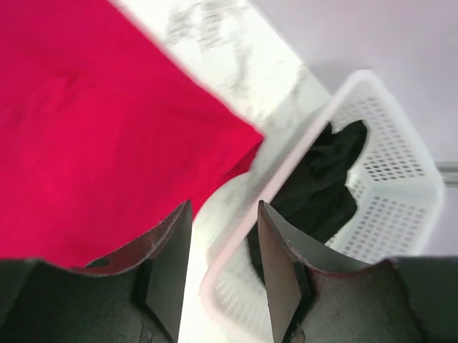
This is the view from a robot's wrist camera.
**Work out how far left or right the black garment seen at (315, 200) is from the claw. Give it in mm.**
120mm to the right

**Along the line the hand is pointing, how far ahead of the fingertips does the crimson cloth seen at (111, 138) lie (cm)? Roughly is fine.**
16cm

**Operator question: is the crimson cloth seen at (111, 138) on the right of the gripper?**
No

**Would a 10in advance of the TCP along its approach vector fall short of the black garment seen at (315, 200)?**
No

